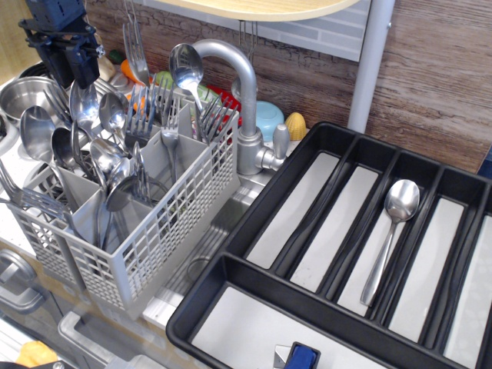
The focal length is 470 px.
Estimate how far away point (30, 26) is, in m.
0.48
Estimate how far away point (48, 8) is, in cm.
44.9
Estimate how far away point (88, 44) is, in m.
0.48
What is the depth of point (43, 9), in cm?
45.1
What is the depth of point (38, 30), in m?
0.48
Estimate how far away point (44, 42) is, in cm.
49.3
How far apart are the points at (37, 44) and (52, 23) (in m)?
0.04
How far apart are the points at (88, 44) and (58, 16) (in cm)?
3.7
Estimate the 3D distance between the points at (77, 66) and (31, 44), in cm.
7.1
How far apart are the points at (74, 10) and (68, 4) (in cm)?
0.9
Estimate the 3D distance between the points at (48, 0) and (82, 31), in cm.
4.1
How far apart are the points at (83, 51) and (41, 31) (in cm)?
4.7
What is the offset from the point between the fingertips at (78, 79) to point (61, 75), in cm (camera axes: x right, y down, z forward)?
-1.8, -0.4, -0.1
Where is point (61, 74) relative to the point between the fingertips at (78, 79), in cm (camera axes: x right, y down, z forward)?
-1.8, -0.6, -0.2
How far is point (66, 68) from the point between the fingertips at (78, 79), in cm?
2.0
